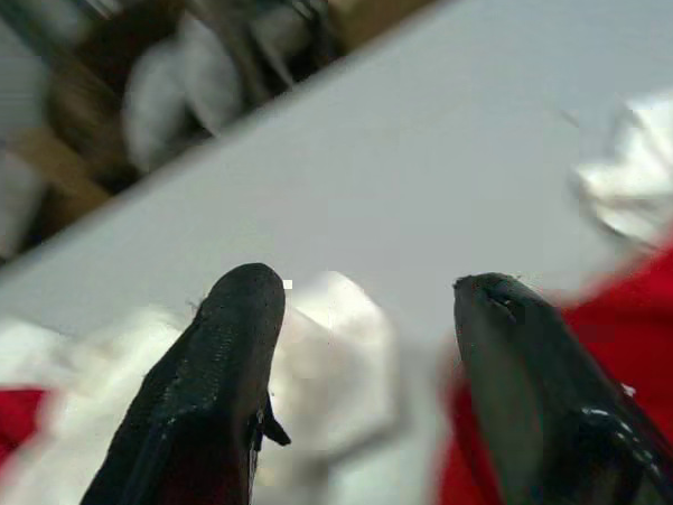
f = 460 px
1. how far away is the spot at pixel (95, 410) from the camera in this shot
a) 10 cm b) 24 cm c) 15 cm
b) 24 cm
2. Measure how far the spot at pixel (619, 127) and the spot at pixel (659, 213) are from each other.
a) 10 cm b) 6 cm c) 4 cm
a) 10 cm
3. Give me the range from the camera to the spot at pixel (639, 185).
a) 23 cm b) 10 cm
a) 23 cm
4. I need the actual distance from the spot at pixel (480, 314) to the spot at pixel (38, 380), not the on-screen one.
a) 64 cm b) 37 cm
b) 37 cm
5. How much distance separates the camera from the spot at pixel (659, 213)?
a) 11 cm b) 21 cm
b) 21 cm
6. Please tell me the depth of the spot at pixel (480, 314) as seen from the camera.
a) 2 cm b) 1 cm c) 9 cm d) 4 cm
c) 9 cm
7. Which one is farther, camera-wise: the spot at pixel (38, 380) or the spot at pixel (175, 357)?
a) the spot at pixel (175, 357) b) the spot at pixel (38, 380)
b) the spot at pixel (38, 380)
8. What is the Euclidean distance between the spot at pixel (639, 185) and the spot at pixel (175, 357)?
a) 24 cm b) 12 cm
a) 24 cm
